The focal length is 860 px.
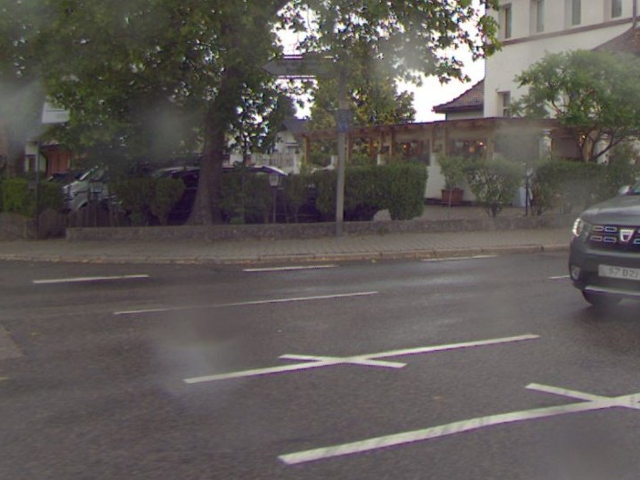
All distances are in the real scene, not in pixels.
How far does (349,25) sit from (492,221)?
498 centimetres

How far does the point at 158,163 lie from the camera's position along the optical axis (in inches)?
695

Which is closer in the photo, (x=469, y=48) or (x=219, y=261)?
(x=219, y=261)

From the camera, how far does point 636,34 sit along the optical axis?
27207mm

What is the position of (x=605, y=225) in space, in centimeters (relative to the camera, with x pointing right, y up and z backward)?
(246, 12, -742)

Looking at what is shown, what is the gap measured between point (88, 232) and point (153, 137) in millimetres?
2498

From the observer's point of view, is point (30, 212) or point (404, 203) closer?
point (404, 203)

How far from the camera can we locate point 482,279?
33.8 ft

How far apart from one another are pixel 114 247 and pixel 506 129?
42.4 feet

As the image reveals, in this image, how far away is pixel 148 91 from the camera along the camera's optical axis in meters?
17.7

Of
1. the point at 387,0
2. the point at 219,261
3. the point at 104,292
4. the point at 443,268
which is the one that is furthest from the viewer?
the point at 387,0

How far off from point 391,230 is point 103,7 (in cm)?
675

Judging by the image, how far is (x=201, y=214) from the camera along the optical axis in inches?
697

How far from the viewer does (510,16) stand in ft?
114

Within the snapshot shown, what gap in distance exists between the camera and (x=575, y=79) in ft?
59.0

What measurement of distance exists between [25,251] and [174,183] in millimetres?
3174

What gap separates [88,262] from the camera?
13.3m

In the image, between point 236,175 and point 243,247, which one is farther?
point 236,175

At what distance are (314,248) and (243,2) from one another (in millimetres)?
4136

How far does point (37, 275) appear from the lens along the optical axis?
1146cm

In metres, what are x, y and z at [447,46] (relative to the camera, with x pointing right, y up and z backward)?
(2.66, 3.90, -17.70)

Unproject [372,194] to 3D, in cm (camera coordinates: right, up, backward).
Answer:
(105, 89, -1725)

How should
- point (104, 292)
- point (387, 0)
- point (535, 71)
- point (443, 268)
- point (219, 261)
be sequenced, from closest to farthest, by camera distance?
1. point (104, 292)
2. point (443, 268)
3. point (219, 261)
4. point (387, 0)
5. point (535, 71)
